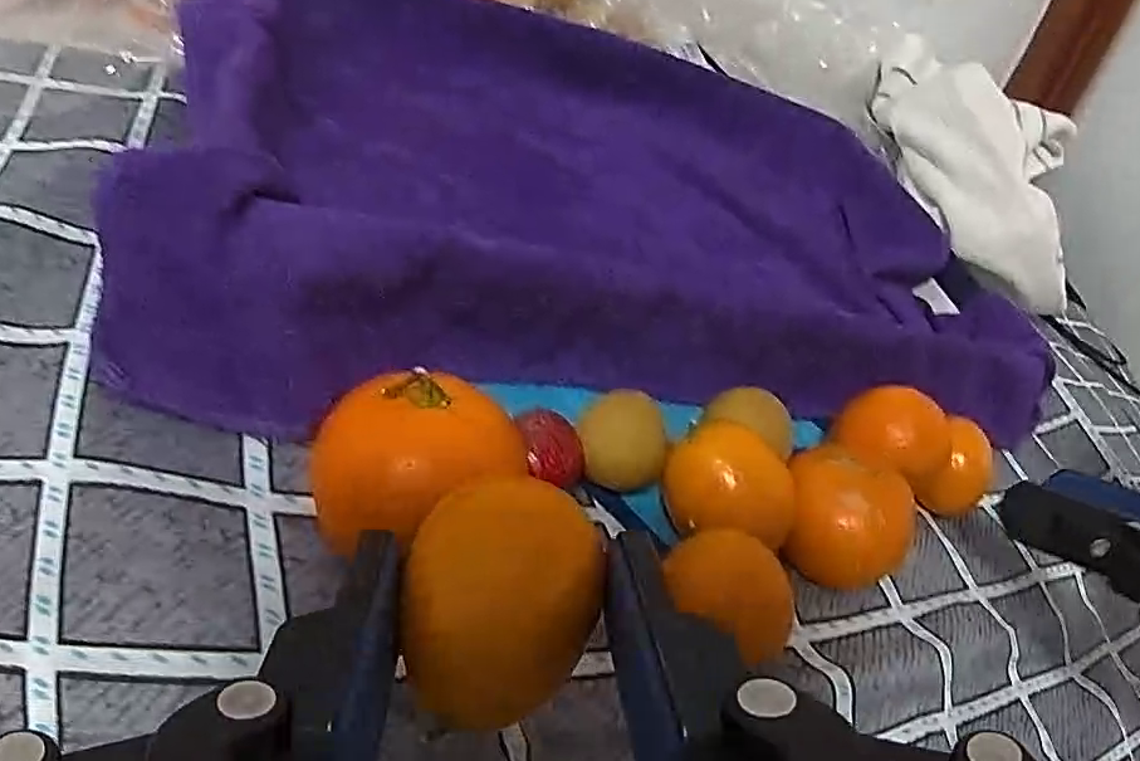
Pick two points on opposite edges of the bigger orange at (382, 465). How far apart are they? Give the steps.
Actual size ≈ 3.8 cm
Edge pixels: (315, 506), (492, 400)
Size in the image = sqrt((492 - 315)^2 + (506 - 400)^2) = 206 px
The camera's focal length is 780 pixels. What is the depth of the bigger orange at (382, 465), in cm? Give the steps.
Depth = focal length * actual size / size in the image = 780 * 3.8 / 206 = 14.4 cm
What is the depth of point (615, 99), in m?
0.364
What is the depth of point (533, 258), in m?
0.182
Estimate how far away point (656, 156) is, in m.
0.341
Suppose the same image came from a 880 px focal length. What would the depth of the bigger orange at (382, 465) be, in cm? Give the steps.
Depth = focal length * actual size / size in the image = 880 * 3.8 / 206 = 16.2 cm
